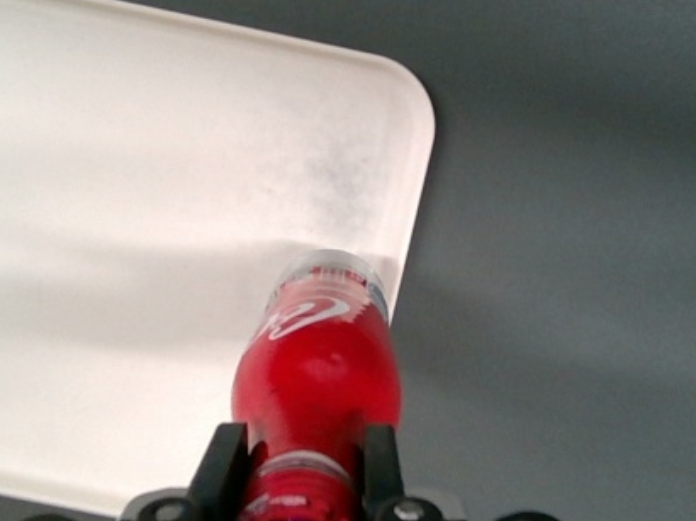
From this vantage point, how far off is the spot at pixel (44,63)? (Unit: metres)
0.318 m.
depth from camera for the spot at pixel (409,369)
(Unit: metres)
0.354 m.
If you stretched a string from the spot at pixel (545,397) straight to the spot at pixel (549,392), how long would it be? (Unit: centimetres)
0.3 cm.
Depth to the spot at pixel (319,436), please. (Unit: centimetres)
14.8 cm.
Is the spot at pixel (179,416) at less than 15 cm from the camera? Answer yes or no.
No.
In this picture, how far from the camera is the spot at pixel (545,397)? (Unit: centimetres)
35.8 cm.
